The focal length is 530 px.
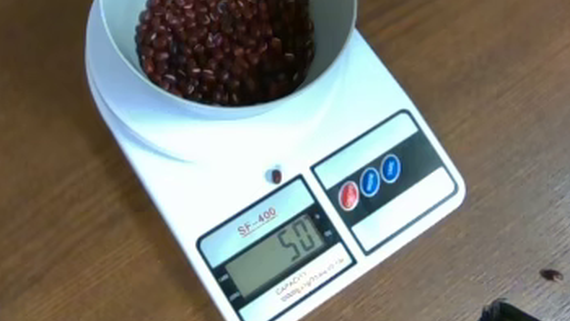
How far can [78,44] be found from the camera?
0.31m

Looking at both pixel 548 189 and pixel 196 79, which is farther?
pixel 548 189

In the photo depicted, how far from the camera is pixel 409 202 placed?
0.30m

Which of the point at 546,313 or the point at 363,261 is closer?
the point at 363,261

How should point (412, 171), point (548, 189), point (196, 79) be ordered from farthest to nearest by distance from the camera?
point (548, 189) → point (412, 171) → point (196, 79)

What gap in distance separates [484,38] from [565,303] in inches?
6.62

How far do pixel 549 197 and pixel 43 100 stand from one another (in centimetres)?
30.7

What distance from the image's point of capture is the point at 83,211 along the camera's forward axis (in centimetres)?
28.7

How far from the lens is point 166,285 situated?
11.14 inches

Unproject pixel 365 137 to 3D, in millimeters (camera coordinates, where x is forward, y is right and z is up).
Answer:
(300, 44, 13)

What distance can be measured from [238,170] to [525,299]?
177 mm

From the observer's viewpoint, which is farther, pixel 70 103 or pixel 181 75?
pixel 70 103

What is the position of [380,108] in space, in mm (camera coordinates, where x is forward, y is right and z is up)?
(305, 53, 30)

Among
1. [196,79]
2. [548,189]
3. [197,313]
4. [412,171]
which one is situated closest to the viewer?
[196,79]

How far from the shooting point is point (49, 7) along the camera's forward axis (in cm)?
31.8

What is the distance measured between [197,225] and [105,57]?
0.330 feet

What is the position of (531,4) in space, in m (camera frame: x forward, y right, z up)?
(0.369, 0.166, 0.106)

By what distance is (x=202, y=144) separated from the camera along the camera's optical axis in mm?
268

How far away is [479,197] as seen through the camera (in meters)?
0.32

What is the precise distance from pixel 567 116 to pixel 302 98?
183mm

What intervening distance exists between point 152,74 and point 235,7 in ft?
0.19

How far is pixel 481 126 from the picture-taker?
0.34 meters

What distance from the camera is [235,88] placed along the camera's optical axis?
265mm
